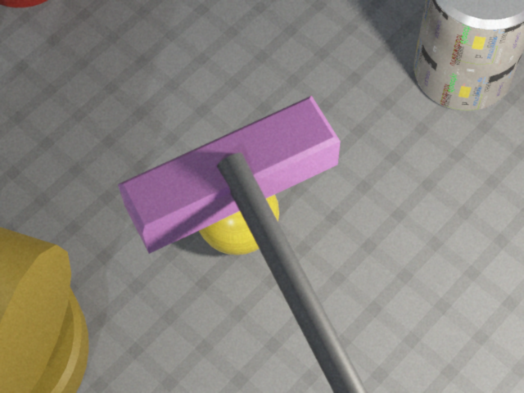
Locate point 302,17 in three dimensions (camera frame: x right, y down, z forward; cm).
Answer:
(3.1, -13.9, 80.5)

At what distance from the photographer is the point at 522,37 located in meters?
0.693

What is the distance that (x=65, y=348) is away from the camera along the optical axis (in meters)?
0.654

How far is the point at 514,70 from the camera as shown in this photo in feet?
2.417

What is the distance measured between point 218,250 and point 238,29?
0.187 m

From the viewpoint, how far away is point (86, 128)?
76.5 cm

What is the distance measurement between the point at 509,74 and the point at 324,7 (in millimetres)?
159

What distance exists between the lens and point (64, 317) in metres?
0.663

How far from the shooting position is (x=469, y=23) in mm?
669

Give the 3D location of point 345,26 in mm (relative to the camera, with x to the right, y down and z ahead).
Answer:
(64, -131, 800)

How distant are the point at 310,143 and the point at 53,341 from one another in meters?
0.277

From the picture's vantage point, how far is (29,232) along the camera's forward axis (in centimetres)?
72.9

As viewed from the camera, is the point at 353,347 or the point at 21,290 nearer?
the point at 21,290

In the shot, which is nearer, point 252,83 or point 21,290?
point 21,290

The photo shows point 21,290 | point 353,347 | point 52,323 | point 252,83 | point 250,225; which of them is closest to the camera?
point 250,225

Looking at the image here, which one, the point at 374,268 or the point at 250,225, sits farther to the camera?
the point at 374,268

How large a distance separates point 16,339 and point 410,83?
0.359 meters

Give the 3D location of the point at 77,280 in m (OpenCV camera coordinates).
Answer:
(-0.127, 0.058, 0.712)

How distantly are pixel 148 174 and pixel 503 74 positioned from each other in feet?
1.239

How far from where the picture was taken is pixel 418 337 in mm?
688

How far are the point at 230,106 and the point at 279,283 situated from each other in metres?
0.376

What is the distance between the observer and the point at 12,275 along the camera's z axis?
1.818 feet

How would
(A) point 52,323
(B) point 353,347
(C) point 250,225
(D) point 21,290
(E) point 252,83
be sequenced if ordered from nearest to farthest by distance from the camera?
(C) point 250,225 → (D) point 21,290 → (A) point 52,323 → (B) point 353,347 → (E) point 252,83
